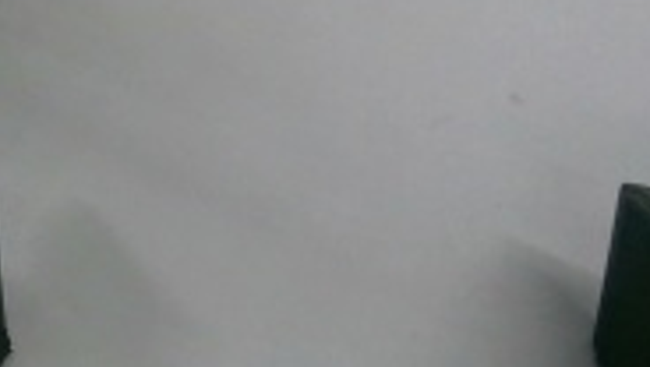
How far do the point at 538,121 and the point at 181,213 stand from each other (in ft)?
0.187

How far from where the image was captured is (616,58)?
0.131 meters

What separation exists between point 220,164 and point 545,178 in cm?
4.8

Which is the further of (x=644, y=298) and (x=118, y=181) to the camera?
(x=118, y=181)

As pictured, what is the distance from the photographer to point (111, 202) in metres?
0.111

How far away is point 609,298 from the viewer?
95mm

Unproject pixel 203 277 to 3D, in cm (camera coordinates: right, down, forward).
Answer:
(-1.7, 1.3, 10.6)

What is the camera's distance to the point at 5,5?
127 millimetres

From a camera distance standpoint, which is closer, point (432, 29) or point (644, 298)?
point (644, 298)

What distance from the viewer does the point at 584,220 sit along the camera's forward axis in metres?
0.116

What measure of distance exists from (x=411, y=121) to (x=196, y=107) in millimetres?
34

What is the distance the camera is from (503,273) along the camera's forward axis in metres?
0.111

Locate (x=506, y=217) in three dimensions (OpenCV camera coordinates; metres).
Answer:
(0.026, 0.005, 0.115)

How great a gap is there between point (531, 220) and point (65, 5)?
0.274 feet

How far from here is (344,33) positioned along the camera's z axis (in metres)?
0.129

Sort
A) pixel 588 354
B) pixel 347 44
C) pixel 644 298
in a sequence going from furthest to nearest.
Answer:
1. pixel 347 44
2. pixel 588 354
3. pixel 644 298

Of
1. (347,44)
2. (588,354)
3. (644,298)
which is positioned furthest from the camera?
(347,44)

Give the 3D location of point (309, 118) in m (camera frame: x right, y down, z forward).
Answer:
(-0.003, -0.010, 0.121)

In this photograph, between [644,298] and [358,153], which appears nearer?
[644,298]

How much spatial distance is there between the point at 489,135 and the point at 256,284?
0.142 ft

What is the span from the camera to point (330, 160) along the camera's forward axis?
117 millimetres

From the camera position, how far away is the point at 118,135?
116 millimetres

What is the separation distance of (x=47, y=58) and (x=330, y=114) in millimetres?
47
